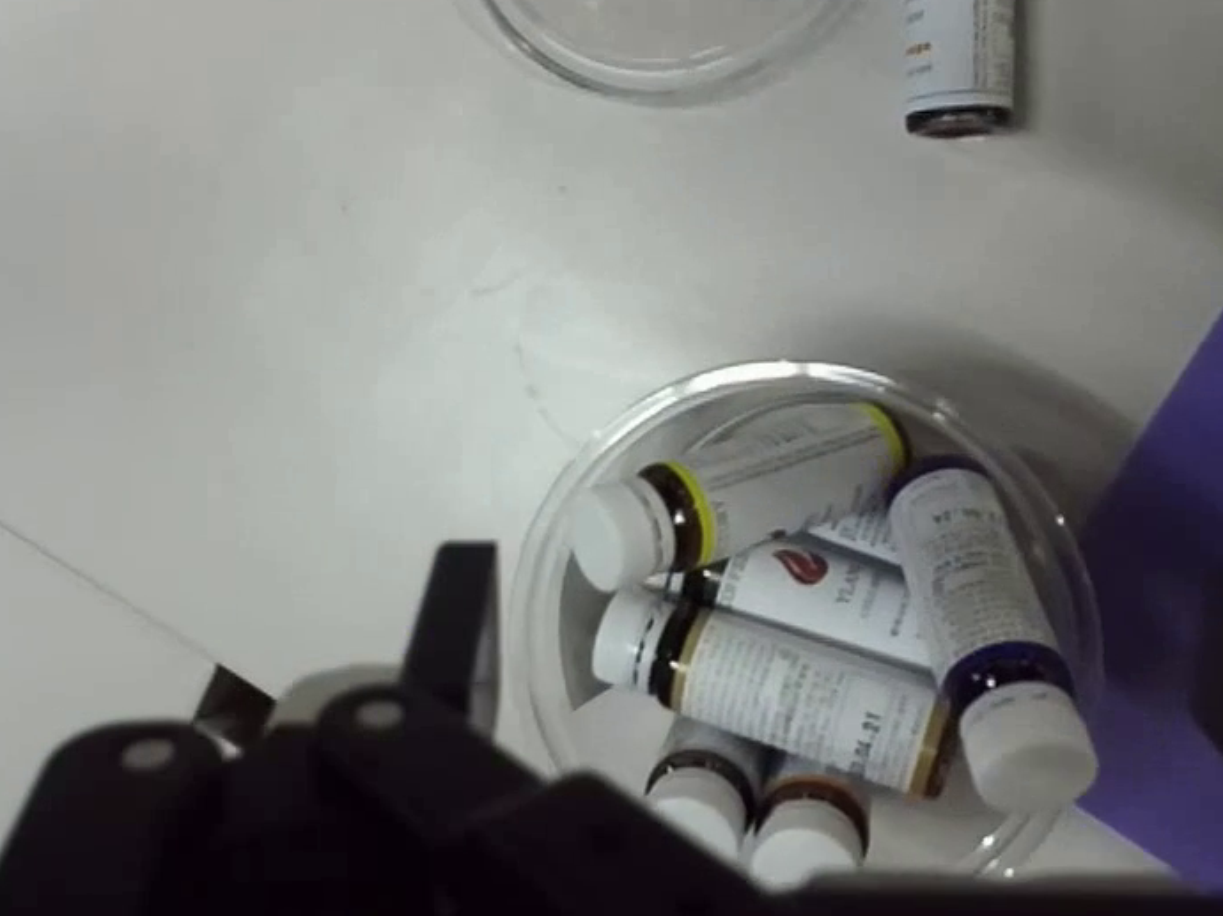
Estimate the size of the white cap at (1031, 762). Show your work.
Real size ≈ 2.4 cm
Edge pixels: (1007, 688), (1048, 811)
Apparent size = √((1048 − 1007)² + (811 − 688)²) = 130 px
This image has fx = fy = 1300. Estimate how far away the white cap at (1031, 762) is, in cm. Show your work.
Distance = focal length × real size / apparent size = 1300 × 2.4 / 130 = 24.0 cm
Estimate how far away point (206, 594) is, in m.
0.377
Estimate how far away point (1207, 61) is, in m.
0.296
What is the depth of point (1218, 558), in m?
0.305
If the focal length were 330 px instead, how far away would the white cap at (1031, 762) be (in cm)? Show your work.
Distance = focal length × real size / apparent size = 330 × 2.4 / 130 = 6.1 cm
